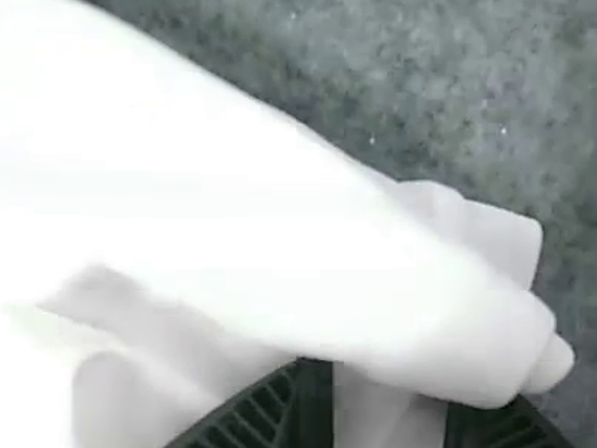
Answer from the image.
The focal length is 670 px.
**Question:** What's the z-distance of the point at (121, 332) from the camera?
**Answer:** 4.9 in.

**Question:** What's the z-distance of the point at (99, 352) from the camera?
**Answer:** 4.9 in.

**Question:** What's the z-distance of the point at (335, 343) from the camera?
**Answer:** 4.7 in.

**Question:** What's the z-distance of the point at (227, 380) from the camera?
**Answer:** 4.9 in.

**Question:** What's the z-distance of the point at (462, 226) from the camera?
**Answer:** 4.8 in.

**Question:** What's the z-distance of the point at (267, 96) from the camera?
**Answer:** 5.1 in.

